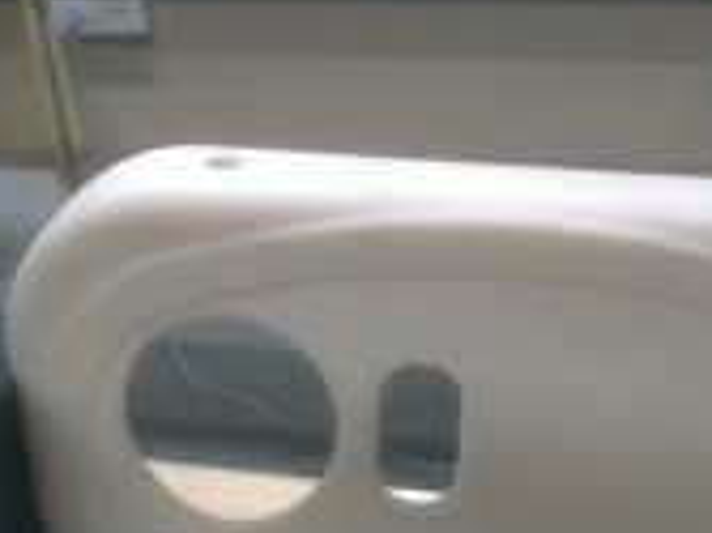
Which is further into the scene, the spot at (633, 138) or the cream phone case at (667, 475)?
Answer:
spot at (633, 138)
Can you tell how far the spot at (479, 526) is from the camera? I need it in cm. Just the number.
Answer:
7.7
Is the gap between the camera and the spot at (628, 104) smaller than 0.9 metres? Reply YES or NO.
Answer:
NO.
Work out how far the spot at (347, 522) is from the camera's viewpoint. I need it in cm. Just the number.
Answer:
7.9
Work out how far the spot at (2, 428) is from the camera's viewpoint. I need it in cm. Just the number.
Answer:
7.9
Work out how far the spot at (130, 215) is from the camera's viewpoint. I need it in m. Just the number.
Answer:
0.074
